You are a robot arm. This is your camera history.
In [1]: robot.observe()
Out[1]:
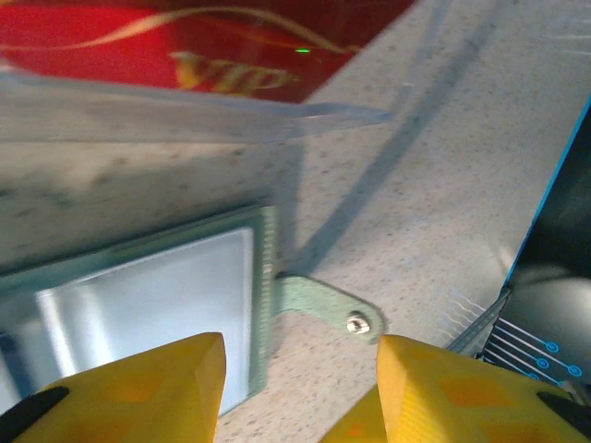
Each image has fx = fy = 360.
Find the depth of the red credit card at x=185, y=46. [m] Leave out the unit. 0.066
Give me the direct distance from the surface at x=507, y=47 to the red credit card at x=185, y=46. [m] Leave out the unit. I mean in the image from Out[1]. 0.233
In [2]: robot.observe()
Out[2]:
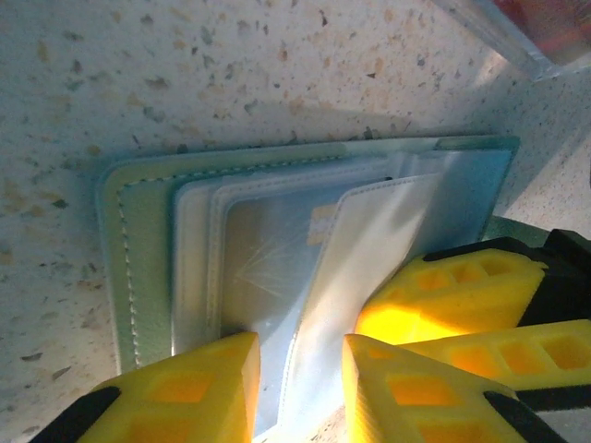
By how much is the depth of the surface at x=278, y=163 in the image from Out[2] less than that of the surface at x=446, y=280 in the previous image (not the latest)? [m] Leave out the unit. 0.255
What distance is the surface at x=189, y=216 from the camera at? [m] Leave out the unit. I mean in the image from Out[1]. 0.116
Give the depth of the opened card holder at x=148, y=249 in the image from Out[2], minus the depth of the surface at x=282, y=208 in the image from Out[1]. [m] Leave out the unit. -0.075
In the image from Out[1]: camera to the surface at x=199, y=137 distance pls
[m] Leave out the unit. 0.107
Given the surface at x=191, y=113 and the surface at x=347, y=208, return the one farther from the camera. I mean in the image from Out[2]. surface at x=347, y=208
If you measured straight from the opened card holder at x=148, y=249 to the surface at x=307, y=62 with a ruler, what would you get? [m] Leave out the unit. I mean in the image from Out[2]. 0.052
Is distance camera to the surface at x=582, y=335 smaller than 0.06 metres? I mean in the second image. No
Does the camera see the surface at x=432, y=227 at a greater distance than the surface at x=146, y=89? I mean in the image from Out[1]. Yes
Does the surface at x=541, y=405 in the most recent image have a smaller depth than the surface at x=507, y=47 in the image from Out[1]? Yes
